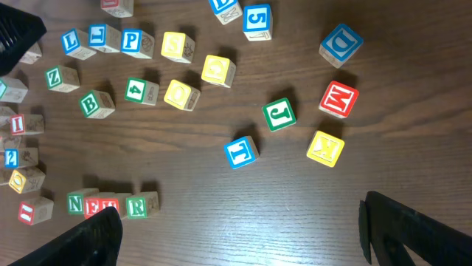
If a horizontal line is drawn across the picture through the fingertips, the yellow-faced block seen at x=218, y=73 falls above it.
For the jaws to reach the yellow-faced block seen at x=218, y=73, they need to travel 0.019 m left, 0.017 m up and 0.212 m forward.
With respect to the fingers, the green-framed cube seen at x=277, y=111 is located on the right.
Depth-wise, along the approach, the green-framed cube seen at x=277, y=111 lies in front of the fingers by 0.178 m.
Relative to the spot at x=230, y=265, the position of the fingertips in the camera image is higher.
